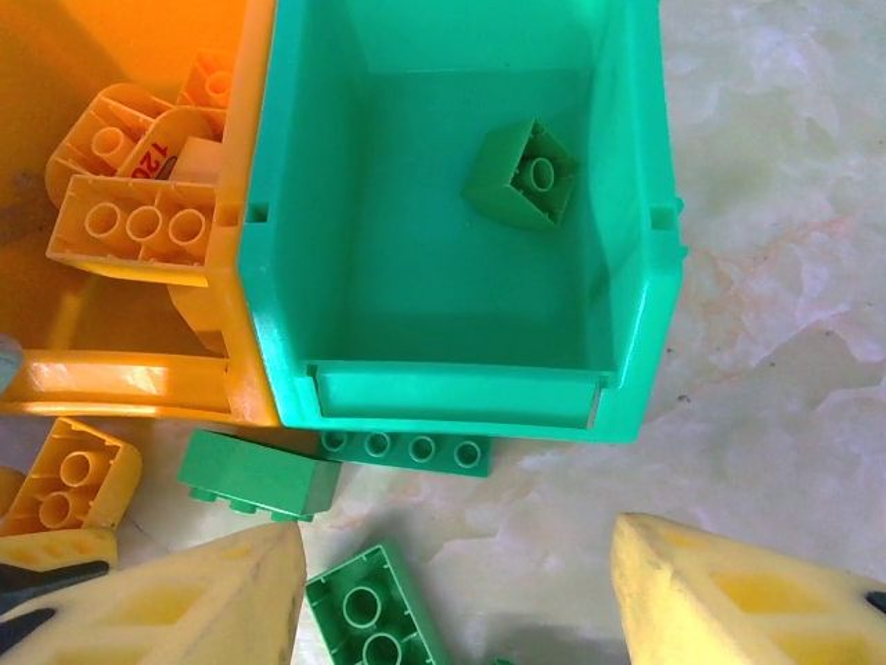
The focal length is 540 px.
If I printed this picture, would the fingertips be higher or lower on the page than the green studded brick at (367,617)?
higher
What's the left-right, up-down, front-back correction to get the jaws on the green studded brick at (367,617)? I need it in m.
left by 0.029 m, down by 0.092 m, forward by 0.056 m
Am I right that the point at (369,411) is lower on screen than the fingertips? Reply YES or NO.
NO
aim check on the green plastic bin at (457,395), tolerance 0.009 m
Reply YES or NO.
NO
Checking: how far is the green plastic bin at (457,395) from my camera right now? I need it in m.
0.174 m
